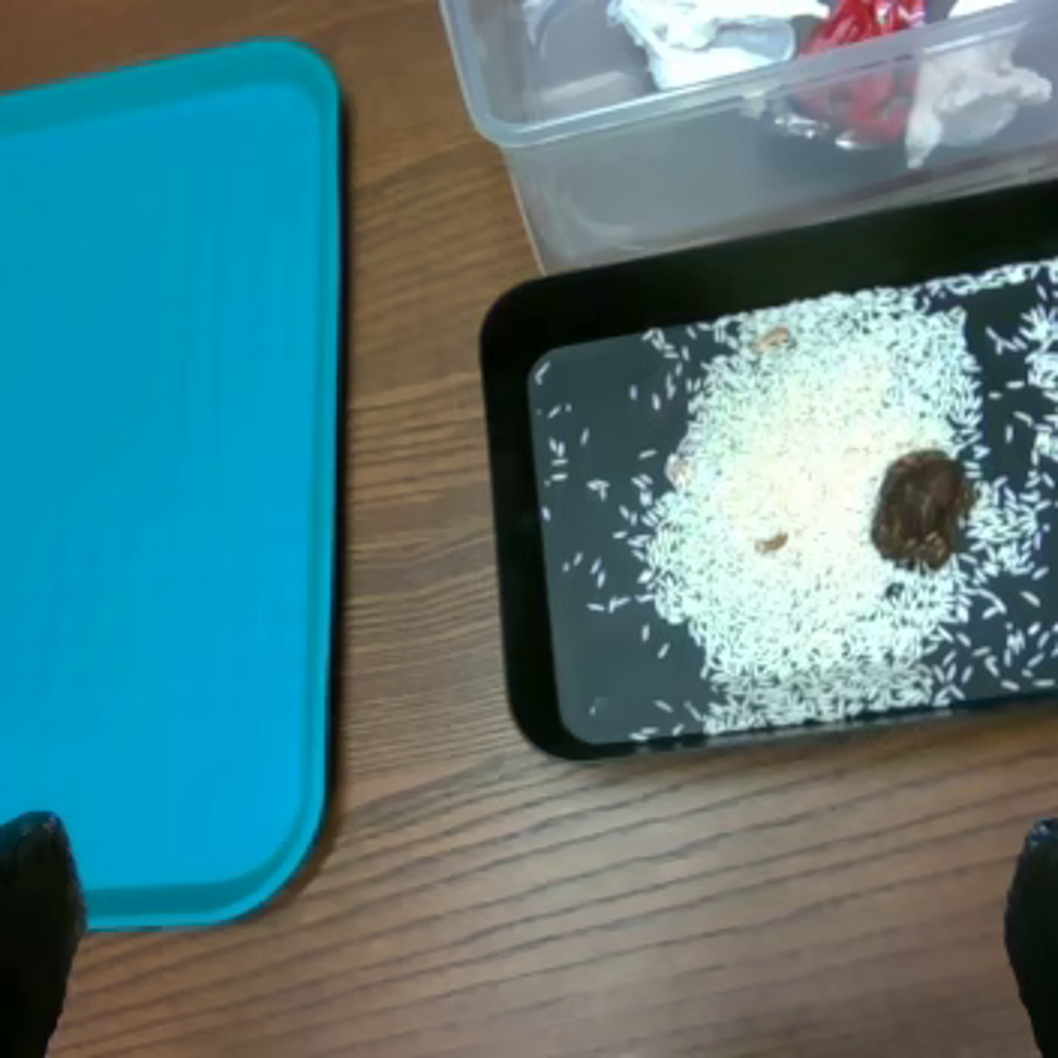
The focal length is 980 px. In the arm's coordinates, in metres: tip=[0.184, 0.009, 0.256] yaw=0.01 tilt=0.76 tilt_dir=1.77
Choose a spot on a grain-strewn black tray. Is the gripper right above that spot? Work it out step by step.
Grain-strewn black tray: pixel (611, 692)
Where the gripper would land: (675, 839)
Error right in the picture ≈ -0.021 m
Error up in the picture ≈ 0.053 m
Picture right, in the arm's axes = (cos(yaw), sin(yaw)) = (cos(0.01), sin(0.01)) = (1.000, 0.010)
Picture up, in the arm's axes = (-sin(yaw), cos(yaw)) = (-0.010, 1.000)
Move = error right × picture right + error up × picture up = -0.021 × (1.000, 0.010) + 0.053 × (-0.010, 1.000) = (-0.022, 0.053) m
New position = tip + move = (0.184, 0.009) + (-0.022, 0.053) = (0.162, 0.062) m
Length of the move = √((-0.022)² + 0.053²) = 0.057 m
Lined up (within 0.02 m)? 0.057 ≥ 0.02, so no
